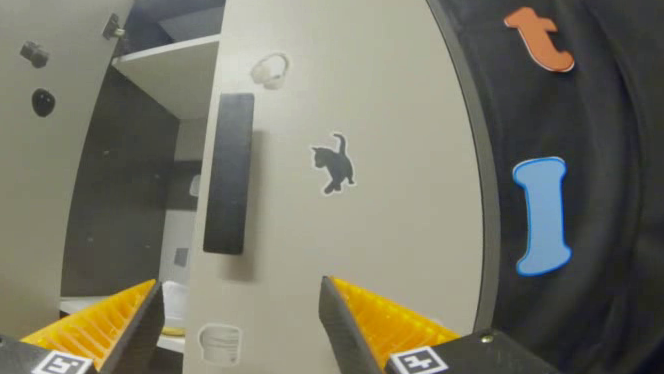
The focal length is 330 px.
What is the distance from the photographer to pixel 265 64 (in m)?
0.301

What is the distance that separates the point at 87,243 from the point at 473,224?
1.612ft

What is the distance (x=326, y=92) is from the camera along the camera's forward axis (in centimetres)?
28.6

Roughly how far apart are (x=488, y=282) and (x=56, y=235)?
1.588 feet

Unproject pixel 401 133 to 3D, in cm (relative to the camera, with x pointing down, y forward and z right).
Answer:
(-5.0, 26.8, 6.1)

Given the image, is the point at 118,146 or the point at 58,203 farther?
the point at 118,146

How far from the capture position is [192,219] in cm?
58.7

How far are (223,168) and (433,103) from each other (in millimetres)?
194

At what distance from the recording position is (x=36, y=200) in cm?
26.5

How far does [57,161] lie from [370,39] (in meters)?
0.424

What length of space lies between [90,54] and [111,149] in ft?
0.605

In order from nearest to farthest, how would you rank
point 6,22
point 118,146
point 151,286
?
point 151,286 < point 6,22 < point 118,146

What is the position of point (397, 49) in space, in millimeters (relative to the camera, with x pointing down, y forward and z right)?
(-151, 292, 74)

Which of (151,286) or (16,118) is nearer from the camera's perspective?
(151,286)

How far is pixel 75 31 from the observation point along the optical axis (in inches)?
11.69

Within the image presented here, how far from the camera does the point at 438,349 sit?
8.6cm

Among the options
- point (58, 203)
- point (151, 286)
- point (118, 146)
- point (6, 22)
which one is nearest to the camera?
point (151, 286)

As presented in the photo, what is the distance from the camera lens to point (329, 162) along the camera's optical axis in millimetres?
268

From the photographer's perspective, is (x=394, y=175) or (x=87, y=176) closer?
(x=394, y=175)

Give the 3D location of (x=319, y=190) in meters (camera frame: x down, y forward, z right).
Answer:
(0.003, 0.262, -0.010)

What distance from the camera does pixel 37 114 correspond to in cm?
25.8

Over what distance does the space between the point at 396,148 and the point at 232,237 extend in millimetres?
154

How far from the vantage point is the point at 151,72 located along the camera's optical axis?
455 mm
